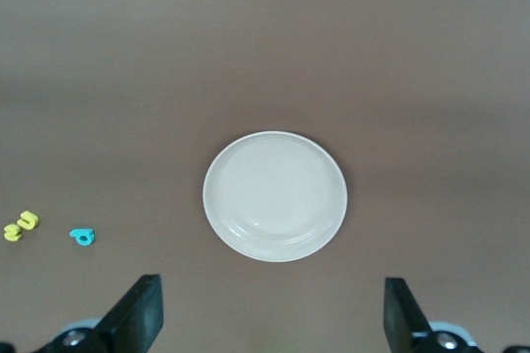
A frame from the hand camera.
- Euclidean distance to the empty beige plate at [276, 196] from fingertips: 0.379 m.
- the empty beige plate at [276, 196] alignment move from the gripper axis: Left 0.022 m, then down 0.052 m.
